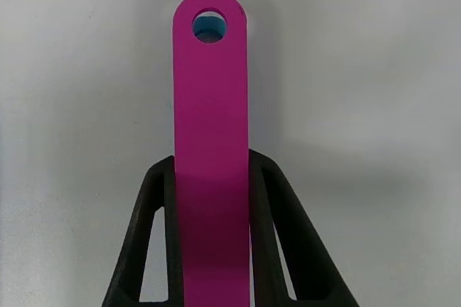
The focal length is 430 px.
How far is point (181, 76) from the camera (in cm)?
11.4
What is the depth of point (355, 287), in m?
0.130
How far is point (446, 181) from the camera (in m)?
0.127
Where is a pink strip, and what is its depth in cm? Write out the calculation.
Location: (210, 64)
Endpoints: (176, 184), (248, 183)
Apparent size = √((248 - 176)² + (184 - 183)²) = 72 px
Actual size ≈ 1.9 cm
Depth = focal length × actual size / apparent size = 430 × 1.9 / 72 = 11.3 cm
